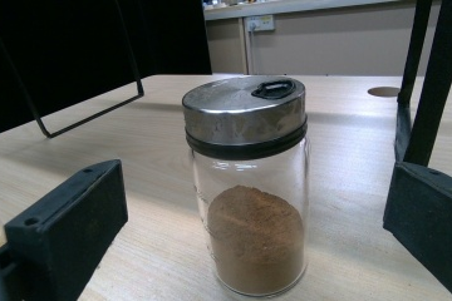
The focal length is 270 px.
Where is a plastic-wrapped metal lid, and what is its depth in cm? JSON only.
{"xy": [244, 110], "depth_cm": 10.2}
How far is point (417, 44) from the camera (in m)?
0.31
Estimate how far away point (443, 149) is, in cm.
24.9
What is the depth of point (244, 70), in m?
1.85
